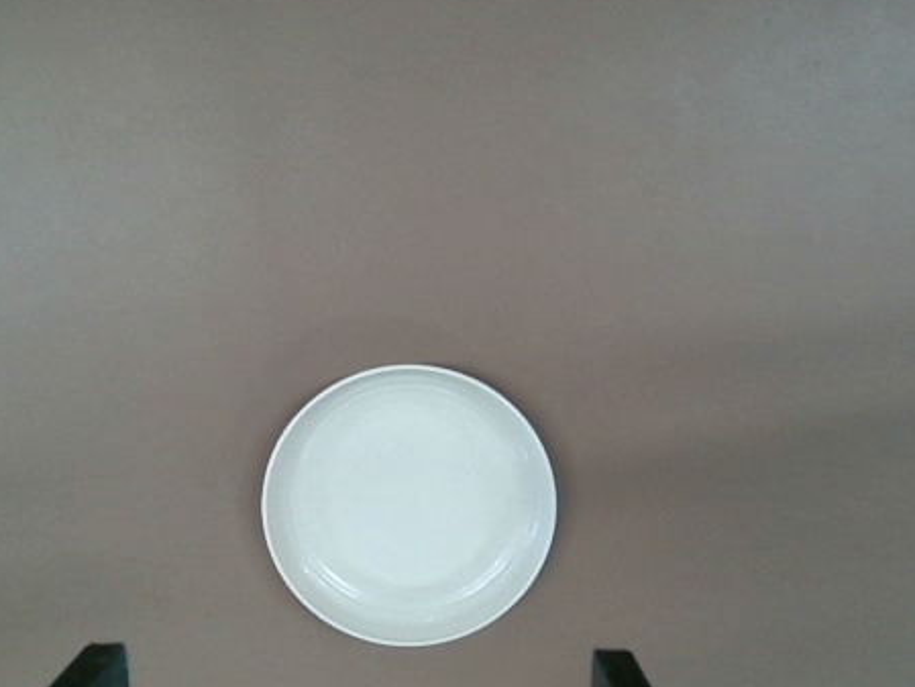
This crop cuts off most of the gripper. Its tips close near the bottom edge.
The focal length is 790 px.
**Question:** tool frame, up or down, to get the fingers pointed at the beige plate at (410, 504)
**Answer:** down

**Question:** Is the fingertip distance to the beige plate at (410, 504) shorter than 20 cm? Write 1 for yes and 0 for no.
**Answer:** 0

